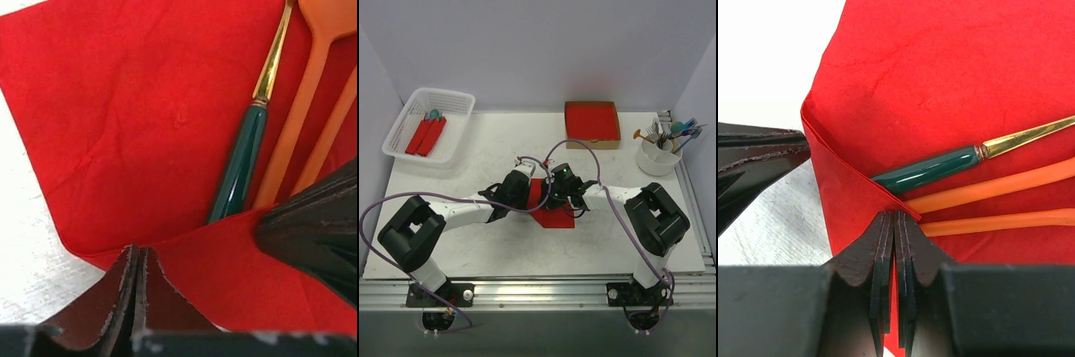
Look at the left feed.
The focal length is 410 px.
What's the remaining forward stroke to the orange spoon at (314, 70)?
Around 76 mm forward.
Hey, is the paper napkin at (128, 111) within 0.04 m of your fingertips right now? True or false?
false
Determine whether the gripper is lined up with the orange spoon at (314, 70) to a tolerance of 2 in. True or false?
false
